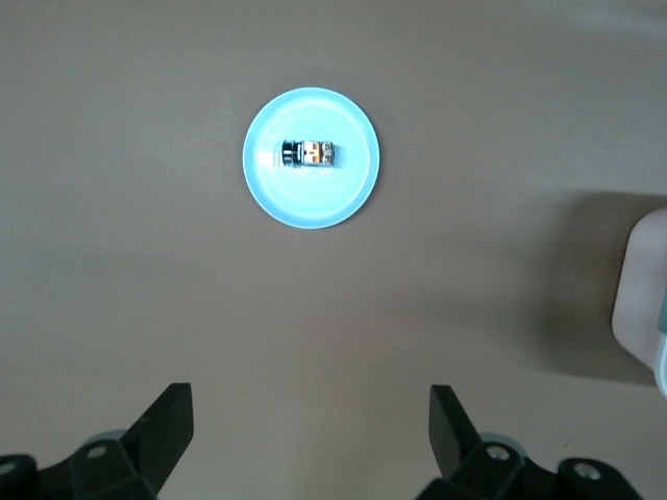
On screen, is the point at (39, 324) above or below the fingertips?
Above.
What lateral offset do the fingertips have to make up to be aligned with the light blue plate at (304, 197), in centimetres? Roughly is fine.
3 cm to the left.
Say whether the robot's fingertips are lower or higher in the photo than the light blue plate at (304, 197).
Lower.
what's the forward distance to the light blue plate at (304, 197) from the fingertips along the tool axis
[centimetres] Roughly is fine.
Around 41 cm.
